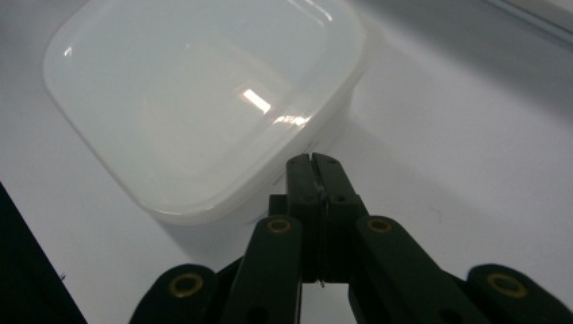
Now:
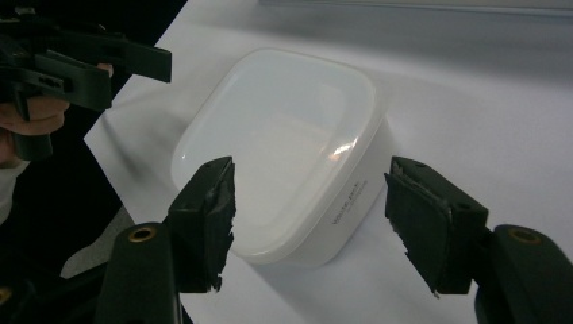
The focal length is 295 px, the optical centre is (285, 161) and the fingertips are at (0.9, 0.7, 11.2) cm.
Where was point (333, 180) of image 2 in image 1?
[286, 144]
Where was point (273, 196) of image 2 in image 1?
[205, 141]
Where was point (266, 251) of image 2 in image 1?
[186, 213]
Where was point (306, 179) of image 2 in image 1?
[252, 132]
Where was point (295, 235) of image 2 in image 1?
[227, 197]
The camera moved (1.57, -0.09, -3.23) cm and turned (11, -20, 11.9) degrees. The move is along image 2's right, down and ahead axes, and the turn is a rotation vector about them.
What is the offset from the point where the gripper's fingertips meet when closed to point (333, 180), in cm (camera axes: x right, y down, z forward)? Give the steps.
In image 1: (286, 144)
Lens distortion: small
Corrected for the turn = (286, 144) rotated by (-11, 20, -11.9) degrees = (396, 191)
Disparity in x = 396 − 333 = 63 px
Pixels from centre = 396 − 285 = 111 px
Depth = (focal length × move right − pixels from centre × move ahead) ÷ disparity = (295 × 1.57 − 111 × (-3.23)) ÷ 63 = (463.15 − (-358.53)) ÷ 63 = 821.68 ÷ 63 = 13.0 cm
Right of the camera = (x − centre x) × depth ÷ focal length = (333 − 285) × 13.0 ÷ 295 = 2.1 cm
Down from the camera = (y − centre y) × depth ÷ focal length = (180 − 161) × 13.0 ÷ 295 = 0.8 cm
From the fingertips = (right, down, depth) − fingertips = (2.1, 0.8, 13.0) − (0.9, 0.7, 11.2) = (1.2, 0.1, 1.8) cm
Is that point where the fingertips would close? no
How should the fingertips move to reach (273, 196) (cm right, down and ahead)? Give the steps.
In image 1: (205, 141)
Lens distortion: small
Corrected for the turn = (205, 141) rotated by (-11, 20, -11.9) degrees = (313, 204)
Disparity in x = 313 − 273 = 40 px
Pixels from centre = 313 − 285 = 28 px
Depth = (focal length × move right − pixels from centre × move ahead) ÷ disparity = (295 × 1.57 − 28 × (-3.23)) ÷ 40 = (463.15 − (-90.44)) ÷ 40 = 553.59 ÷ 40 = 13.8 cm
Right of the camera = (x − centre x) × depth ÷ focal length = (273 − 285) × 13.8 ÷ 295 = -0.6 cm
Down from the camera = (y − centre y) × depth ÷ focal length = (196 − 161) × 13.8 ÷ 295 = 1.6 cm
From the fingertips = (right, down, depth) − fingertips = (-0.6, 1.6, 13.8) − (0.9, 0.7, 11.2) = (-1.5, 0.9, 2.6) cm
Is that point where the fingertips would close? no
